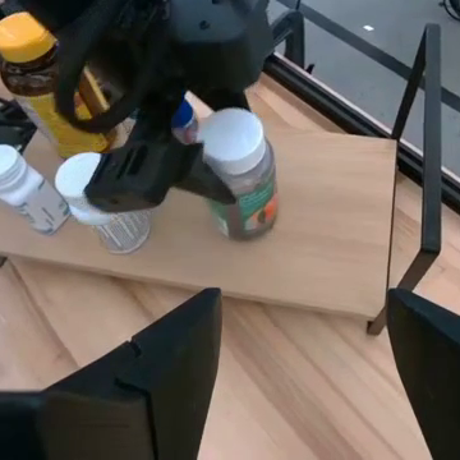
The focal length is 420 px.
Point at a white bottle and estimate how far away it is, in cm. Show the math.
Pixel: (8, 178)
Opposite edges: (7, 202), (37, 171)
Size in the image = √((37 - 7)² + (202 - 171)²) = 43 px
True size ≈ 3.6 cm
Depth = focal length × true size / size in the image = 420 × 3.6 / 43 = 35.2 cm
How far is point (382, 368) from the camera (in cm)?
37.2
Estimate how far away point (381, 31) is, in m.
1.909
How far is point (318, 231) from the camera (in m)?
0.392
